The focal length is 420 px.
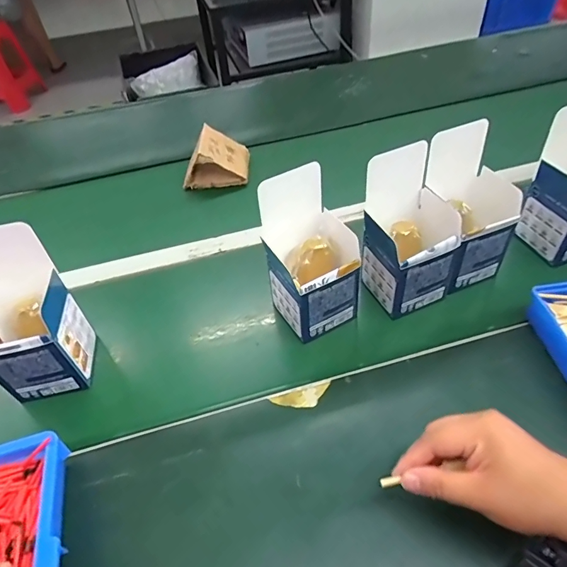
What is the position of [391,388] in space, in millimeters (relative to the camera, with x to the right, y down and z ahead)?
(118, 114, 461)

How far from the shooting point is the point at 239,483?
16.21 inches

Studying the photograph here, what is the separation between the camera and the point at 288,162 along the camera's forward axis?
35.87 inches

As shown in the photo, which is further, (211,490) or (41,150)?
(41,150)

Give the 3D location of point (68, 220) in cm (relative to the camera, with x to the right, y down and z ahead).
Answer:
(-41.9, -12.4, 82.7)

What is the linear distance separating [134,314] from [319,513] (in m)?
1.182

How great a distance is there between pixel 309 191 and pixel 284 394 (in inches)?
9.04

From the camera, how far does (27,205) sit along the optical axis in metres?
0.813

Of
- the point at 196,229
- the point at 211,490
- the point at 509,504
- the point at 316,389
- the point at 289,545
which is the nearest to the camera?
the point at 509,504

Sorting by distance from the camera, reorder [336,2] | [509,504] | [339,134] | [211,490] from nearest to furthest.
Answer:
[509,504] < [211,490] < [339,134] < [336,2]

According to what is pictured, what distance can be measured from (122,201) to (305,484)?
0.628 m

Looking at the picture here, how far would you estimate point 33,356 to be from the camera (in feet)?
1.462

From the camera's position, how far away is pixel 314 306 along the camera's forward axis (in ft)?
1.571

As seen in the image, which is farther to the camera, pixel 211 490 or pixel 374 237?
pixel 374 237

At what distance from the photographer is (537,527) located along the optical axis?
0.305m

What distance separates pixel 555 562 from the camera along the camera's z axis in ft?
1.011

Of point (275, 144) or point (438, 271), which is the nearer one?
point (438, 271)

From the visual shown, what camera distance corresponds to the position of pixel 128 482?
0.421m

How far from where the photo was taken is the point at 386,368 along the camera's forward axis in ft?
1.566

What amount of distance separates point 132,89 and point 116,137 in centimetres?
157.2

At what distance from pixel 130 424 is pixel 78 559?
24.3 cm

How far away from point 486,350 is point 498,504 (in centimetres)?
20.2

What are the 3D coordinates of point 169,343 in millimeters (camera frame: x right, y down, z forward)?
(-394, 207, 1461)
